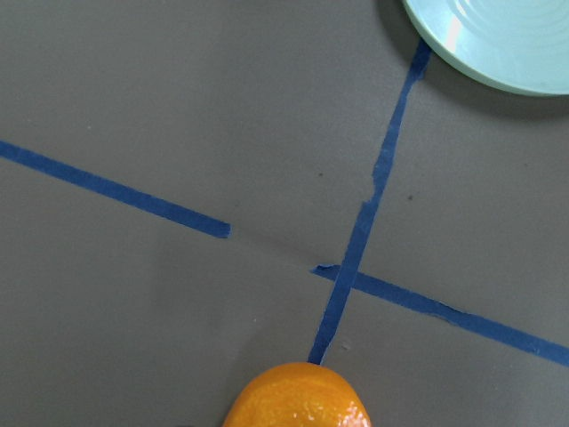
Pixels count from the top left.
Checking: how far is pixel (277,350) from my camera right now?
Looks like 22.6 cm.
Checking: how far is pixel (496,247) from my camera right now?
The camera is 23.7 cm from pixel (496,247).
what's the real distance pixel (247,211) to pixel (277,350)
Looks like 8.0 cm.
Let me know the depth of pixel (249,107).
It's about 25.3 cm away.
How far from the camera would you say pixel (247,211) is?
Roughly 24.1 cm.
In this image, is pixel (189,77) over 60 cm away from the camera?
no
